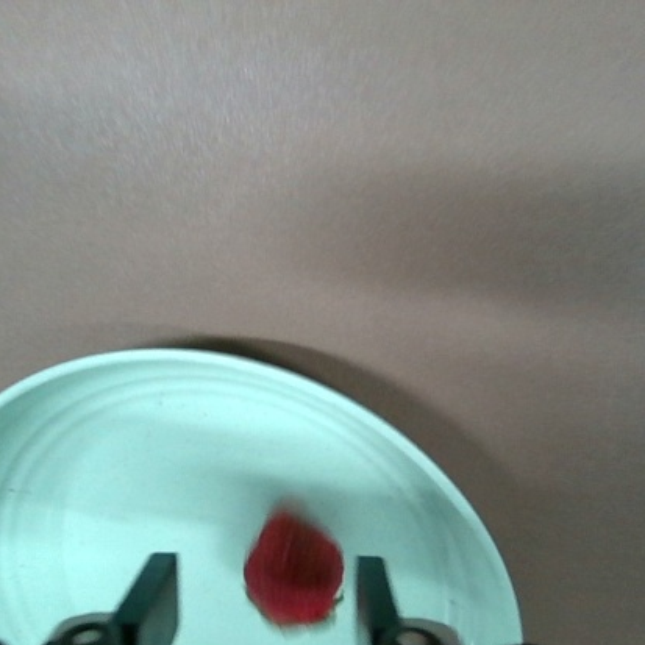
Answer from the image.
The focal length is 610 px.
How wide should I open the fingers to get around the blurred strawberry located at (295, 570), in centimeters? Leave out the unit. 2.7
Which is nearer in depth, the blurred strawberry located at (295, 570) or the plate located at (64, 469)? blurred strawberry
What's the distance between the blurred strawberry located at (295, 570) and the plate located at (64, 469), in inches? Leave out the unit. 3.6
